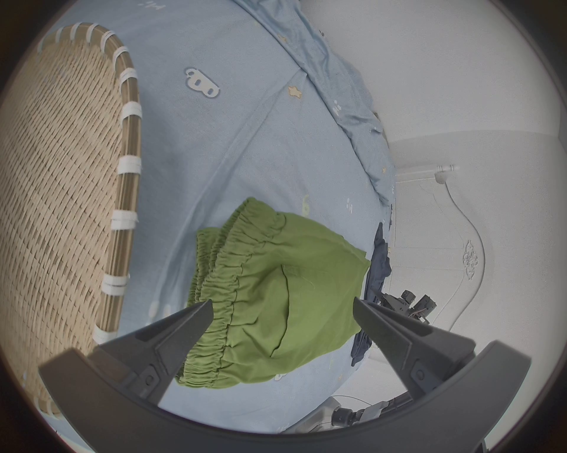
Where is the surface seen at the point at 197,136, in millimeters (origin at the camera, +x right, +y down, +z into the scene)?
(-87, -92, 129)

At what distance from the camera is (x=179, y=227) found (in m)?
0.120

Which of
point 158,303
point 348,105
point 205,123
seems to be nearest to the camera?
point 158,303

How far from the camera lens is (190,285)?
12.4 cm

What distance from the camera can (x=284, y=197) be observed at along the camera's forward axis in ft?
0.714

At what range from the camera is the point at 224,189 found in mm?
153

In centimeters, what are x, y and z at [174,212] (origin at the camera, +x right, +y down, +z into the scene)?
(-9.6, -1.2, 11.6)

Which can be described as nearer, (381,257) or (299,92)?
(299,92)

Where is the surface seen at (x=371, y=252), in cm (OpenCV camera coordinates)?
(36.5, 10.6, 57.5)

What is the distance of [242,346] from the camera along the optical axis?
124 mm

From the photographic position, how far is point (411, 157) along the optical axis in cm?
108.6

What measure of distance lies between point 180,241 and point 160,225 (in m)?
0.022

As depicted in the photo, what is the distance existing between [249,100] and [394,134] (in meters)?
1.756

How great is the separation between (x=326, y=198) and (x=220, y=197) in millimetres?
221

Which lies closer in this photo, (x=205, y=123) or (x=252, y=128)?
(x=205, y=123)

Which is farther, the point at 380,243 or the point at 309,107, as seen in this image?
the point at 380,243

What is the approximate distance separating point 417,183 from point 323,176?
1159 millimetres

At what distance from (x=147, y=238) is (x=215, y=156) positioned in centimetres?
10.2

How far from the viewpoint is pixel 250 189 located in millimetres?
177

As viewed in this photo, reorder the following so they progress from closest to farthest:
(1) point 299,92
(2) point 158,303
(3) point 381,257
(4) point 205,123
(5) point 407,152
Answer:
1. (2) point 158,303
2. (4) point 205,123
3. (1) point 299,92
4. (3) point 381,257
5. (5) point 407,152

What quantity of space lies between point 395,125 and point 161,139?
1.812 metres

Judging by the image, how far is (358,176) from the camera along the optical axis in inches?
18.59

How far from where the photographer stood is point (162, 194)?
0.358ft
